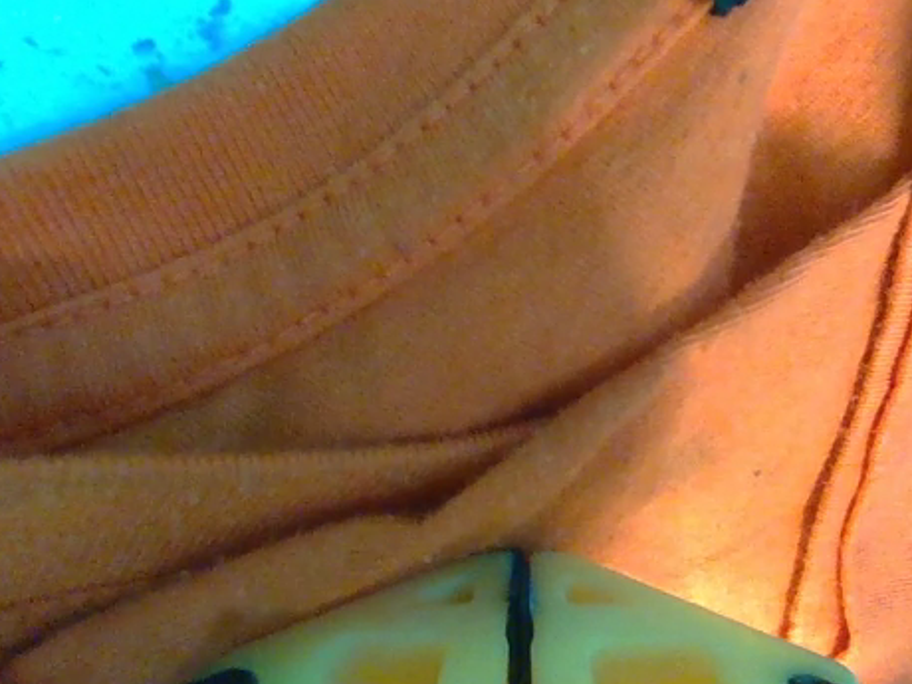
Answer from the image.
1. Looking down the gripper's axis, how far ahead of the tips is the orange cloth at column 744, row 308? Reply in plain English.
Ignoring sideways offset, the orange cloth at column 744, row 308 is ahead of the fingertips along the gripper's pointing direction by 0.009 m.
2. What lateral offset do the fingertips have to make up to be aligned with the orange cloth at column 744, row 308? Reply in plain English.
The arm's lateral step to align the jaws with the orange cloth at column 744, row 308 is 0.024 m to the right.
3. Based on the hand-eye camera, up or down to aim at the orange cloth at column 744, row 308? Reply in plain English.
To face the orange cloth at column 744, row 308 head-on, the arm should shift in its camera frame up.
